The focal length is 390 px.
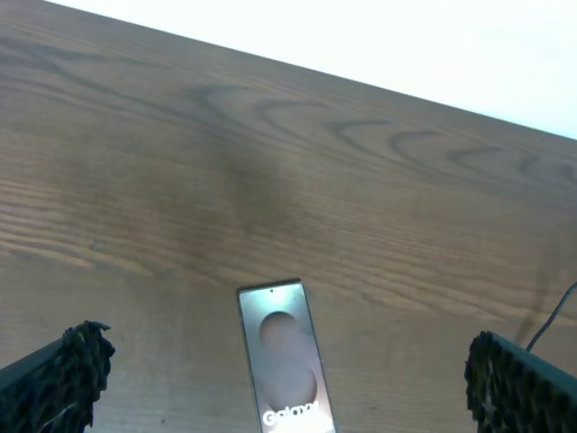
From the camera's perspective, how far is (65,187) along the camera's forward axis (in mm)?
430

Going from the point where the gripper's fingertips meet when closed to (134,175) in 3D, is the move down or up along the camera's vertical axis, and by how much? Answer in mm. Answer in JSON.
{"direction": "up", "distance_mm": 82}

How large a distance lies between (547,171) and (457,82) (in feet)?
0.729

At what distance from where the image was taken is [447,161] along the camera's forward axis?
599mm

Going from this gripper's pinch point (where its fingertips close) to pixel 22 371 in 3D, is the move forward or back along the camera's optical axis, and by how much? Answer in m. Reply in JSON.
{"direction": "back", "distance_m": 0.022}

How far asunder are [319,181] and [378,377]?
0.250 meters

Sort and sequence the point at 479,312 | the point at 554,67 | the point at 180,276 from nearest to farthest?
the point at 180,276, the point at 479,312, the point at 554,67

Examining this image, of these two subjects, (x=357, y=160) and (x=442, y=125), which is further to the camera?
(x=442, y=125)

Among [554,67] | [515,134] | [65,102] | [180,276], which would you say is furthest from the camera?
[515,134]

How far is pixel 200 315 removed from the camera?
412 millimetres

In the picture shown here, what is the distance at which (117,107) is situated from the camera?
48.6 cm

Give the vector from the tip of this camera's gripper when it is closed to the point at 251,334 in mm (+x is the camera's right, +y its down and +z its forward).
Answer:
(-38, 93, 322)

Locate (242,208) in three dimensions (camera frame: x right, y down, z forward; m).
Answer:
(-0.056, -0.009, 0.475)

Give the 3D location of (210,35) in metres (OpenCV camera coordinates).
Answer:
(-0.111, -0.258, 0.555)

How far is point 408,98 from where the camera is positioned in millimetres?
633

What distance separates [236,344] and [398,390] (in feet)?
0.623

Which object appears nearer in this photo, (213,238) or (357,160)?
(213,238)

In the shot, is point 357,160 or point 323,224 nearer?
point 323,224

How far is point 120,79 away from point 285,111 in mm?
221

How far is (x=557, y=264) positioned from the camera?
0.574 m

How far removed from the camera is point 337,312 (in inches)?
17.89

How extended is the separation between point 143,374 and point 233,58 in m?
0.432

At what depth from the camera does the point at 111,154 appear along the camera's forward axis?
45.9 cm

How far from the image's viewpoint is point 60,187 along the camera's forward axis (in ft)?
1.405

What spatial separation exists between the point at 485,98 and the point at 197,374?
1.943 ft

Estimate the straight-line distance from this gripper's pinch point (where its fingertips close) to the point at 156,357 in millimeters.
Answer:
336

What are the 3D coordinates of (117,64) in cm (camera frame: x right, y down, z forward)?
(-22.6, -20.0, 51.1)
